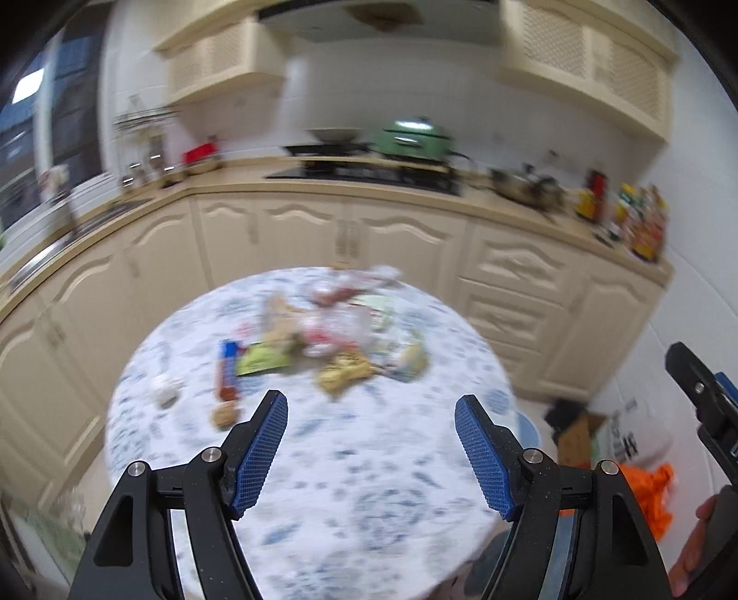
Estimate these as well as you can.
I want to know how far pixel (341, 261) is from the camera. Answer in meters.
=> Approximately 1.115 meters.
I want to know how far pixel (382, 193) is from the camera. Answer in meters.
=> Approximately 0.896 meters.
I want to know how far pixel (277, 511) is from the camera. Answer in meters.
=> Approximately 0.207 meters.
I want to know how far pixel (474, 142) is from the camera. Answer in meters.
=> Approximately 1.092 meters.
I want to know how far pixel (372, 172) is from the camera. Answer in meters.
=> Approximately 1.039 meters.
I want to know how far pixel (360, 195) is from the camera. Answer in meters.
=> Approximately 0.917 meters.
